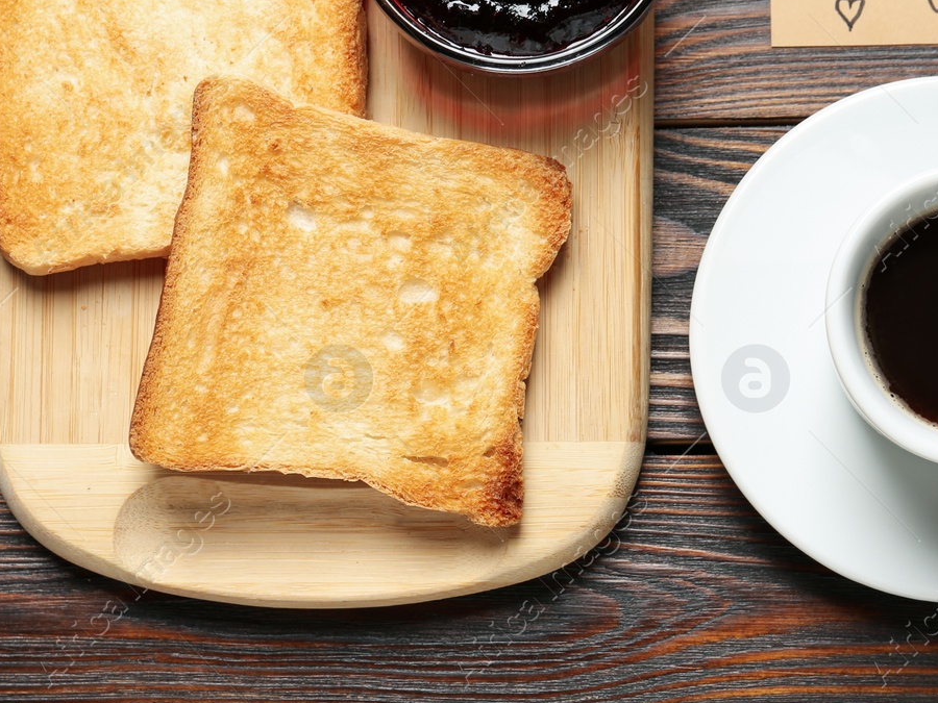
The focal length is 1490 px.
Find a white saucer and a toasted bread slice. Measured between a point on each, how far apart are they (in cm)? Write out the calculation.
White saucer: at (814, 412), depth ≈ 42.0 cm
Toasted bread slice: at (352, 302), depth ≈ 42.8 cm
Gap in the image plane ≈ 13.5 cm
Depth gap = 42.8 − 42.0 = 0.8 cm
Total distance = √(gap in the image plane² + depth gap²) = √(13.5² + 0.8²) = 13.5 cm
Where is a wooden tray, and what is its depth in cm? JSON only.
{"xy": [114, 307], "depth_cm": 44.0}
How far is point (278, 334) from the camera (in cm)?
42.9
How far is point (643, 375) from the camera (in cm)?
43.6
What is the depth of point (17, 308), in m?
0.438
